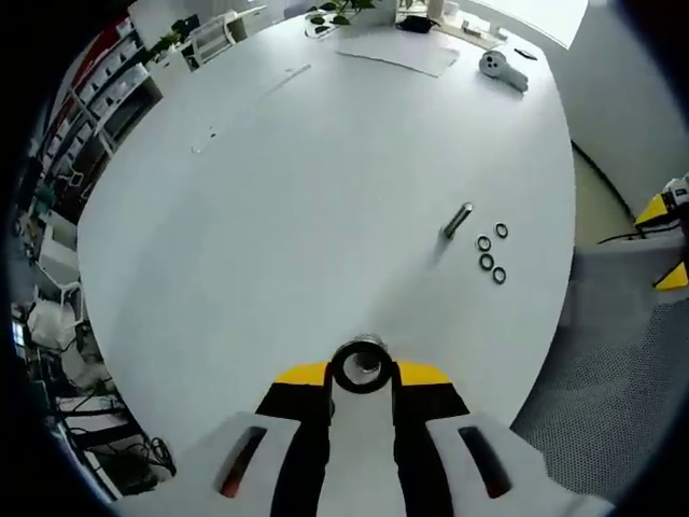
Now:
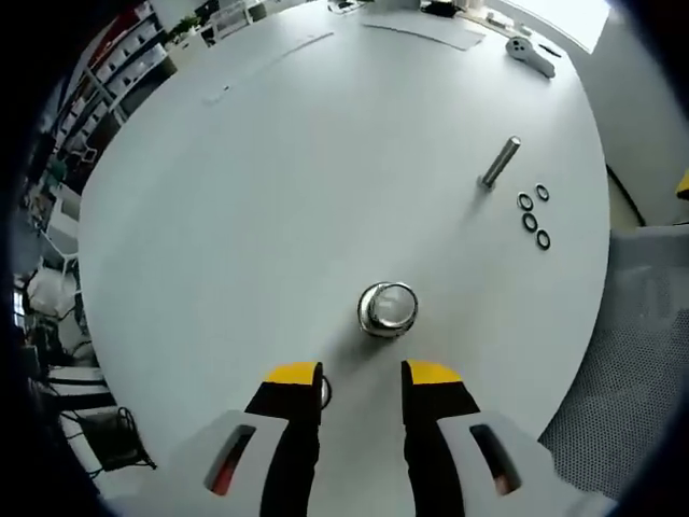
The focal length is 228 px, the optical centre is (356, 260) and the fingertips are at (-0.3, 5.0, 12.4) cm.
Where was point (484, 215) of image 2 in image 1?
[445, 263]
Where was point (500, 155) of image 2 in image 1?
[456, 215]
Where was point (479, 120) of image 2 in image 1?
[447, 162]
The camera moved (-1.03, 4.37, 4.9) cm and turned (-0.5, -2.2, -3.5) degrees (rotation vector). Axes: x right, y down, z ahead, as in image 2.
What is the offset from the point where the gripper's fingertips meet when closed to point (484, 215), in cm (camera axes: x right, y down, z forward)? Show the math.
Same point in image 1: (445, 263)
Lens distortion: too large to triangulate
Estimated depth ≈ 16.6 cm
Right of the camera ≈ 10.8 cm
Down from the camera ≈ -3.8 cm
From the fingertips = (right, down, depth) - fingertips = (10.8, -3.8, 16.6) - (-0.3, 5.0, 12.4) = (11.1, -8.8, 4.2) cm
Would closing now pinch that exact spot? no
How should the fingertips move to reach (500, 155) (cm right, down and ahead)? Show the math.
Same point in image 1: (456, 215)
Lens distortion: too large to triangulate
Estimated depth ≈ 13.6 cm
Right of the camera ≈ 11.1 cm
Down from the camera ≈ -8.1 cm
From the fingertips = (right, down, depth) - fingertips = (11.1, -8.1, 13.6) - (-0.3, 5.0, 12.4) = (11.4, -13.1, 1.2) cm
Would closing now pinch that exact spot? no
